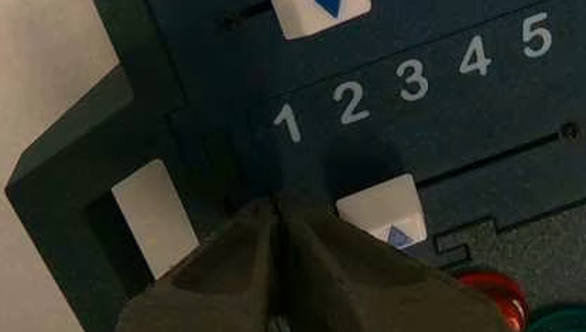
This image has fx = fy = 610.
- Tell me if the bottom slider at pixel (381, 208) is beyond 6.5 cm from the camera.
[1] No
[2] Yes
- [2]
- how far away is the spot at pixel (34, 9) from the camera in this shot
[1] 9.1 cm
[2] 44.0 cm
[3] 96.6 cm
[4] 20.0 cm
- [4]
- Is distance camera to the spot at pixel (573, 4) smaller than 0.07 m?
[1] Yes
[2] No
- [2]
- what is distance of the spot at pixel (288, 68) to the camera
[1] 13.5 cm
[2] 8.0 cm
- [1]
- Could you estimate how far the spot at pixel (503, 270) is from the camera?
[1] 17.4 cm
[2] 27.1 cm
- [1]
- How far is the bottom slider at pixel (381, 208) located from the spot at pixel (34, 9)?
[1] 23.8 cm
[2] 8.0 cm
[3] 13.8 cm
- [3]
